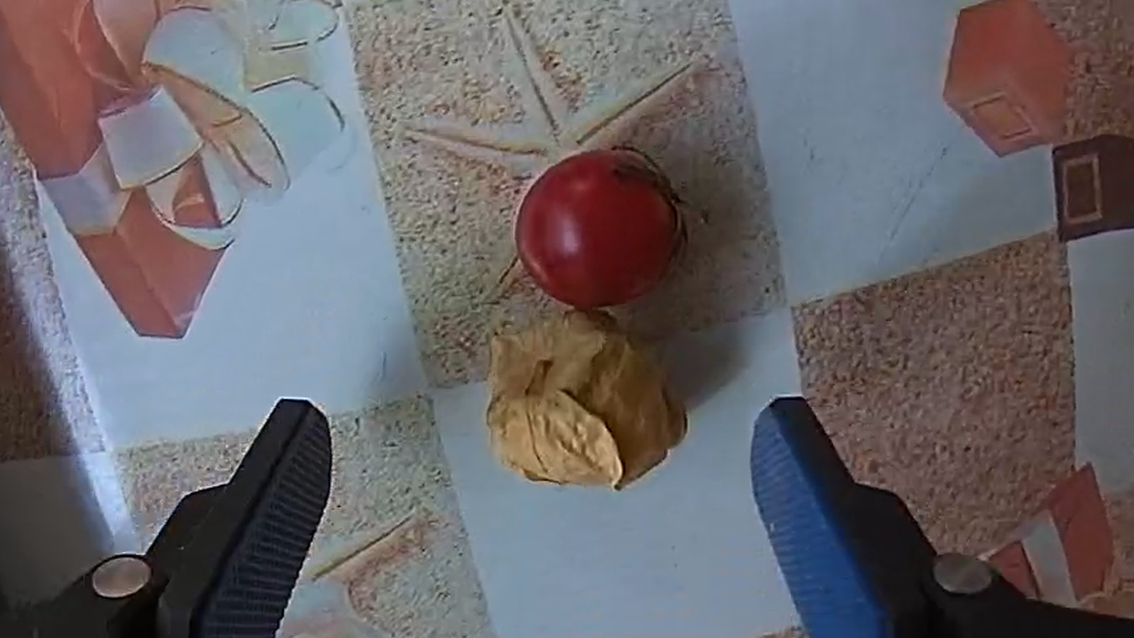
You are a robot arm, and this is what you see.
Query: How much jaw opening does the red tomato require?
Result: 0.9 inches
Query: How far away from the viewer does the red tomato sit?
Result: 4.3 inches
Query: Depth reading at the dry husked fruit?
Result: 4.2 inches
